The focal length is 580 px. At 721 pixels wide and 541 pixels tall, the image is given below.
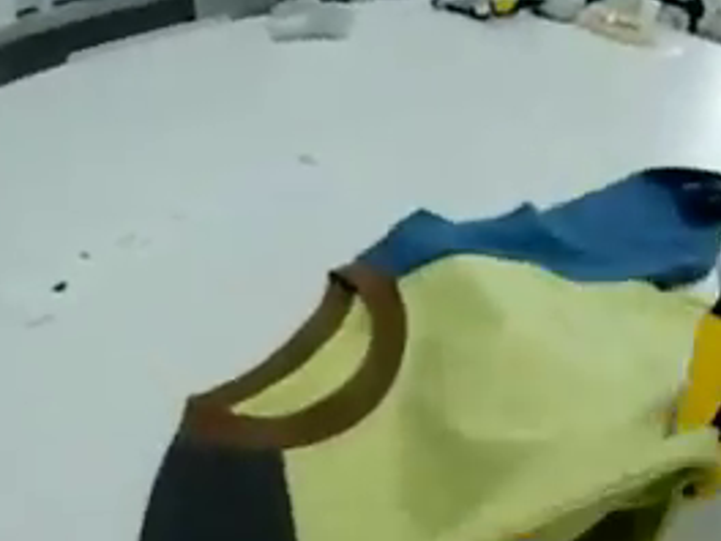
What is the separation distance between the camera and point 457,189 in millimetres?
438

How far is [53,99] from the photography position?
0.636 meters

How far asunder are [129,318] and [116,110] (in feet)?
1.232

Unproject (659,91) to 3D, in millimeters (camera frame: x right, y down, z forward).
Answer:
(458, -289, 787)

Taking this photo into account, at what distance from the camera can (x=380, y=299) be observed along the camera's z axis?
0.297m

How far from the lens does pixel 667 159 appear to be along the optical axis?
541 millimetres

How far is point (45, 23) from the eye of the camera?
1596 millimetres

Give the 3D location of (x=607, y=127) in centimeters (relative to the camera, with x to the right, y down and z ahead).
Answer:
(27.6, -16.8, 60.2)

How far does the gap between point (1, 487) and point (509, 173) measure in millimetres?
424

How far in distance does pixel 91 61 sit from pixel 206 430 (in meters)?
0.767

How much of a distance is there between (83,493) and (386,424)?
0.434 ft

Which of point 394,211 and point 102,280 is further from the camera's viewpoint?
point 394,211

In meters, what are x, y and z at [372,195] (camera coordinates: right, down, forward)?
(0.009, -0.055, 0.423)

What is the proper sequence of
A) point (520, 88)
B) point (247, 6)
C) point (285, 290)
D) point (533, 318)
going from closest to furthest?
point (533, 318) < point (285, 290) < point (520, 88) < point (247, 6)

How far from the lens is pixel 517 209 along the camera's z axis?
15.11 inches

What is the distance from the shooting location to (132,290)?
32.0 cm

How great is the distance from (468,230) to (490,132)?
233 millimetres

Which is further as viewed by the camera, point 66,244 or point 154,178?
point 154,178

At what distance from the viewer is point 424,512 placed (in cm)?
19.7

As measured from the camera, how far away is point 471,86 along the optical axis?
678 millimetres

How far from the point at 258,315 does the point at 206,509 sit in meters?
0.123

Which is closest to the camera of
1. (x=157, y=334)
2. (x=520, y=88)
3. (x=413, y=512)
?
(x=413, y=512)

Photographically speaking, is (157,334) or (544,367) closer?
(544,367)
